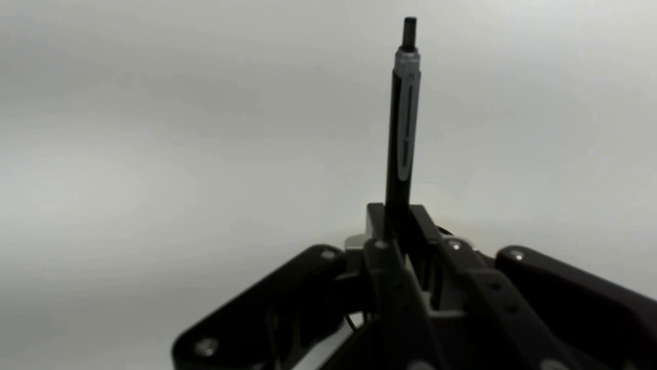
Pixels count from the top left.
Locate a black pen and estimate the distance from the camera (inches).
[404, 129], 5.6 inches

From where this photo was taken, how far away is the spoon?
Not in the image

